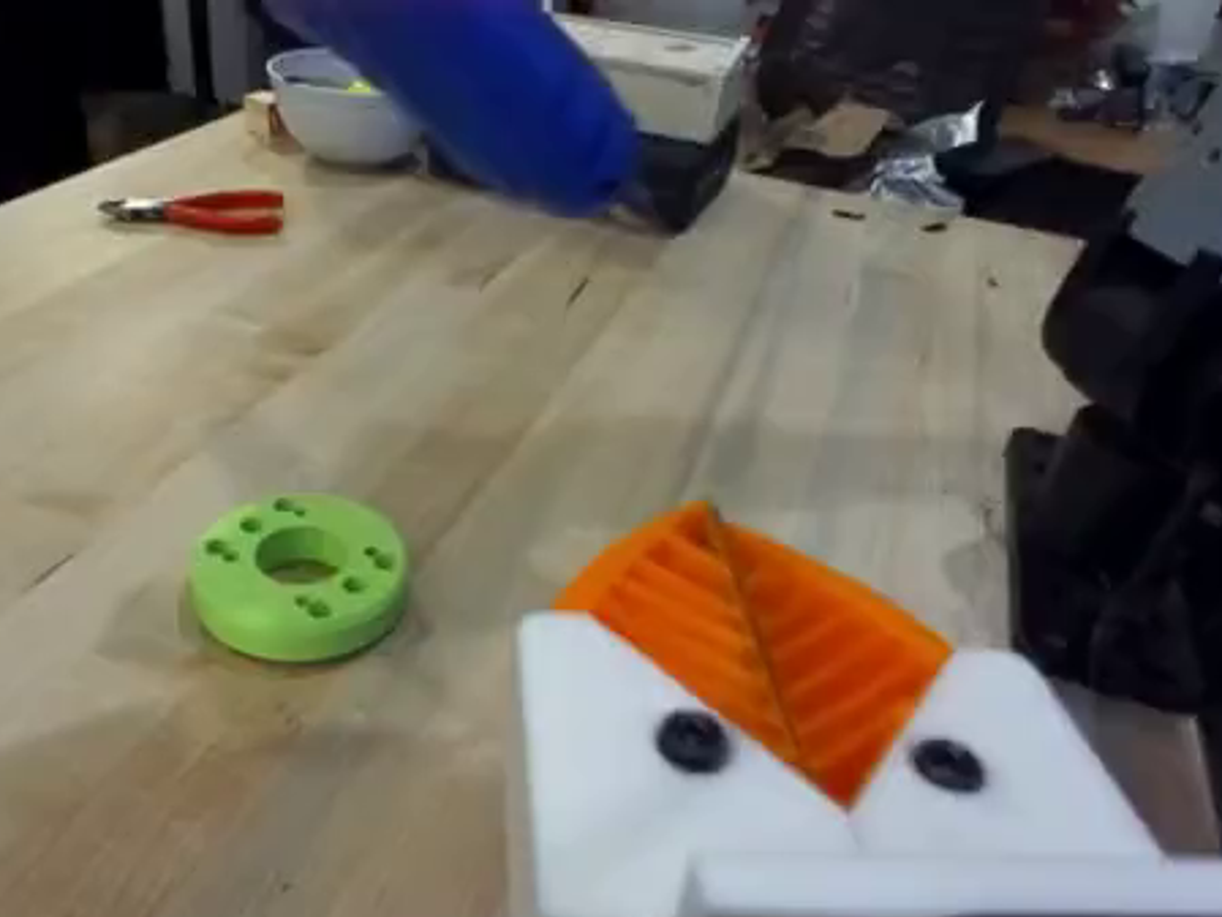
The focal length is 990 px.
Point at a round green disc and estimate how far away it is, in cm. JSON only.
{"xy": [300, 556], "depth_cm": 41.9}
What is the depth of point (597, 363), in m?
0.596
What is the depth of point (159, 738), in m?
0.346
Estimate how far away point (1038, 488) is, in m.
0.475
